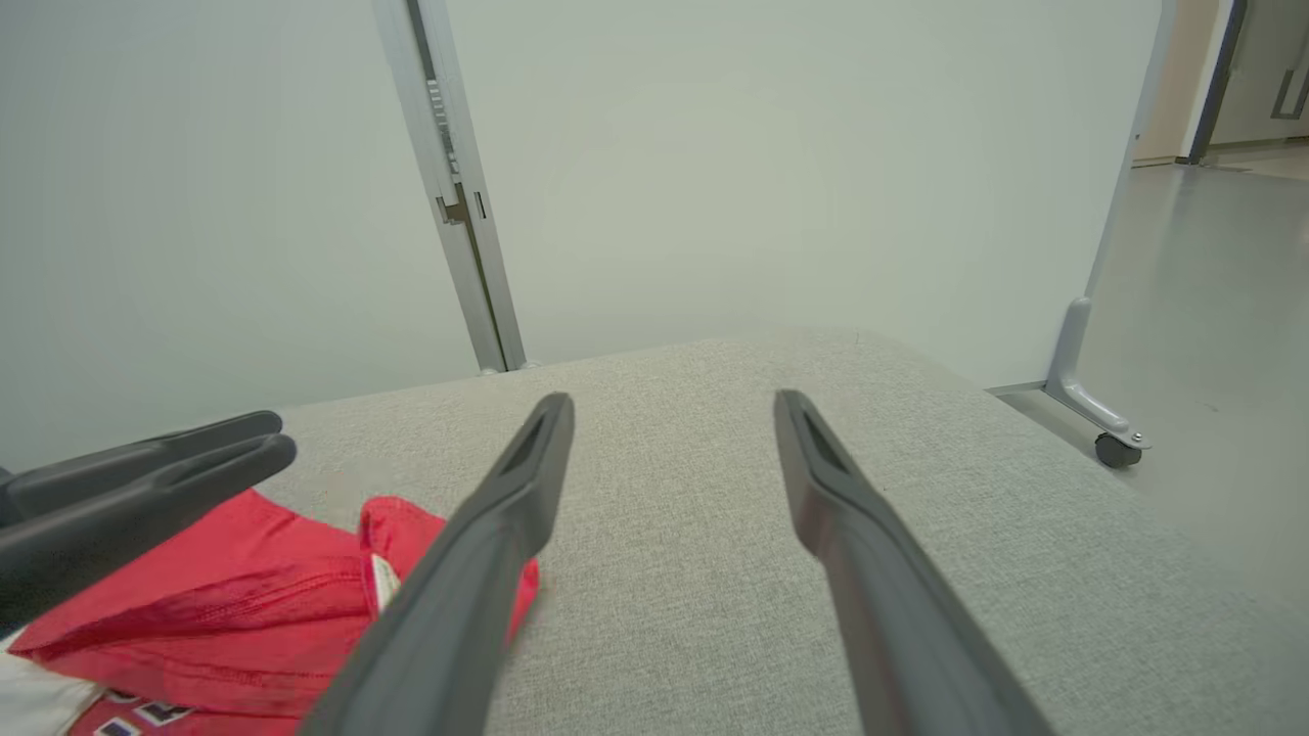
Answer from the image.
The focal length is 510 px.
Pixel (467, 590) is 16 cm above the tabletop.
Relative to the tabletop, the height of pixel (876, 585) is 16 cm.
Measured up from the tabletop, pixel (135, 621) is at 4 cm.
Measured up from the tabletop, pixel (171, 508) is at 13 cm.
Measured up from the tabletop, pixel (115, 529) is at 14 cm.
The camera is 22 cm above the tabletop.
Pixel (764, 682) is 0 cm above the tabletop.
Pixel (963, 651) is 16 cm above the tabletop.
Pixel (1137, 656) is 0 cm above the tabletop.
